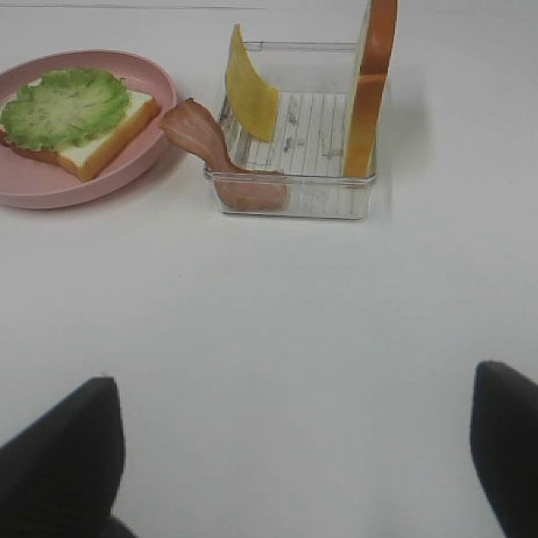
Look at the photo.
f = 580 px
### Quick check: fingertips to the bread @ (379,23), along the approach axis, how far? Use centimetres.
32.9 centimetres

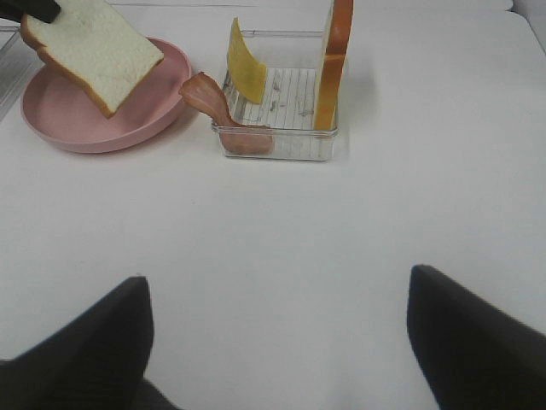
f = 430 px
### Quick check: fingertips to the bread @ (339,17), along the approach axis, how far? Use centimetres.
32.9 centimetres

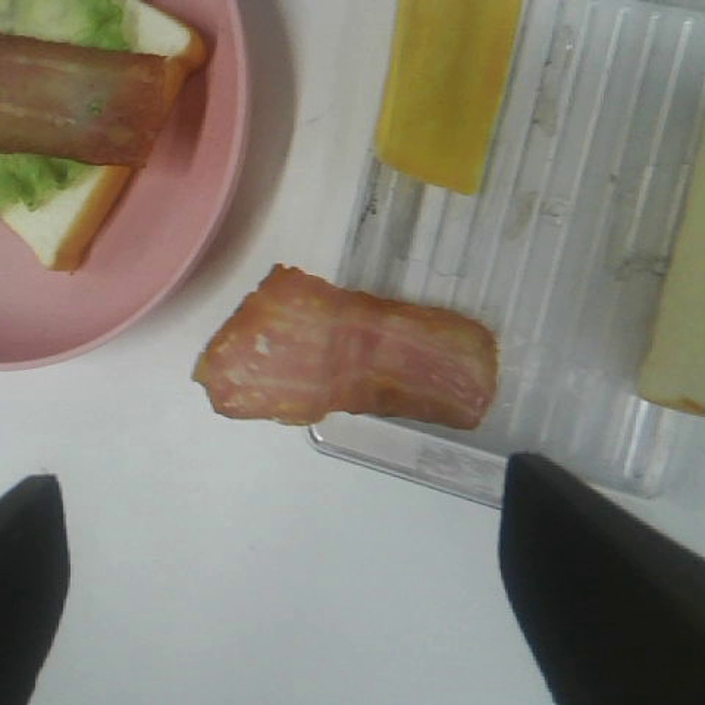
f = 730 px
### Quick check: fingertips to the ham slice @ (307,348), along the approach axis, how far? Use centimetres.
10.5 centimetres

